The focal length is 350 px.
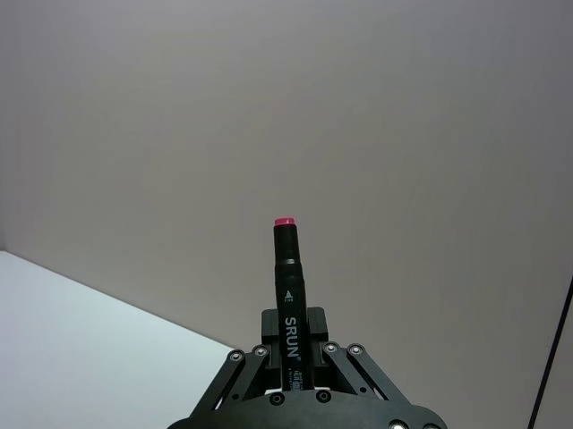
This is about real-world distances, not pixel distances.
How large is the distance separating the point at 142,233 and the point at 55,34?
358 millimetres

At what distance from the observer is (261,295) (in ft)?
1.565

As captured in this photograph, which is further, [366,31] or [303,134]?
[303,134]

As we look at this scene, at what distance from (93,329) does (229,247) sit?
0.761ft

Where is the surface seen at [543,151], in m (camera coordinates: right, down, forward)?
(0.234, -0.057, 0.315)

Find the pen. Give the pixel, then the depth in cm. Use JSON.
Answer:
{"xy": [290, 295], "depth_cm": 15.7}

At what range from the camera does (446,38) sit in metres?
0.336

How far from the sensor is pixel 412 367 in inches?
15.73

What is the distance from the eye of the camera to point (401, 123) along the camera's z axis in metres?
0.367

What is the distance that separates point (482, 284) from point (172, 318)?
438 mm

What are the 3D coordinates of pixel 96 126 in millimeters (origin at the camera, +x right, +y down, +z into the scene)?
(-305, -143, 566)

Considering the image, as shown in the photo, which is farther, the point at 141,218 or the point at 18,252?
the point at 18,252

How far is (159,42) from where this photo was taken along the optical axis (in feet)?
1.587

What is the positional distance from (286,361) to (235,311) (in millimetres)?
371

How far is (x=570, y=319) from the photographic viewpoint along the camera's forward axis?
32.5cm

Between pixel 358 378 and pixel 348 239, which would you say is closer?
pixel 358 378

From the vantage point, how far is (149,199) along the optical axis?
542mm

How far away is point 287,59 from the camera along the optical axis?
41.0 cm
